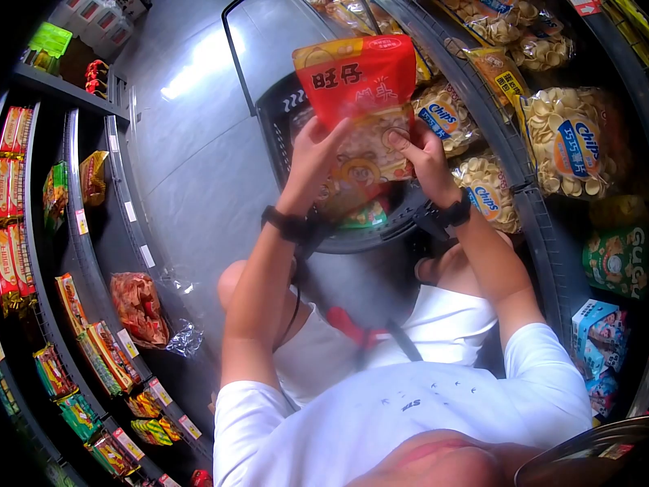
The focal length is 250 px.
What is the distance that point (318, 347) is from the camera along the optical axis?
478 millimetres

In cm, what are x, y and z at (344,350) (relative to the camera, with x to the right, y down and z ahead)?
(4.0, 24.1, 52.8)

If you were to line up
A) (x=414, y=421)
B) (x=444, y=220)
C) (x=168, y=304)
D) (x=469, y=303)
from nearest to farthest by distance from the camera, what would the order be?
1. (x=414, y=421)
2. (x=444, y=220)
3. (x=469, y=303)
4. (x=168, y=304)

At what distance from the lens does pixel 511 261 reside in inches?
13.12

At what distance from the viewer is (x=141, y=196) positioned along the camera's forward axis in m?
0.955

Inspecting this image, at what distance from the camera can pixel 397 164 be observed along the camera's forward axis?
36.9 cm

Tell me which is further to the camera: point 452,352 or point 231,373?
point 452,352

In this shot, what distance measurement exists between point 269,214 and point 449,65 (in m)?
0.484

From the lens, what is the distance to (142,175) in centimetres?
95.8

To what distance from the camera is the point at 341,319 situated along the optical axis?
92.3cm

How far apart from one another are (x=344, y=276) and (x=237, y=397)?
0.717 m

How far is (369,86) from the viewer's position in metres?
0.286

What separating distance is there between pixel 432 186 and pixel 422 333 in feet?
1.102

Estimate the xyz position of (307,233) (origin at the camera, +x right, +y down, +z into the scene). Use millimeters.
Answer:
(-25, -15, 380)

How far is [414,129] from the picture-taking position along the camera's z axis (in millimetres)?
332

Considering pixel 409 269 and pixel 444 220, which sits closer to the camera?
pixel 444 220

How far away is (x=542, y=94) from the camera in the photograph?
265mm

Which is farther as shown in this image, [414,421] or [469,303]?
[469,303]

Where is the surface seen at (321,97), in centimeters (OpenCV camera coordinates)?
(-0.9, -20.9, 31.6)

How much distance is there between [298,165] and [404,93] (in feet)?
0.598

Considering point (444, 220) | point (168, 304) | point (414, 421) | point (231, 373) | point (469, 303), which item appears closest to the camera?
point (414, 421)

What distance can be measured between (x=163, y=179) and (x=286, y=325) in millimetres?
975

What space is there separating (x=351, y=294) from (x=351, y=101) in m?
0.740
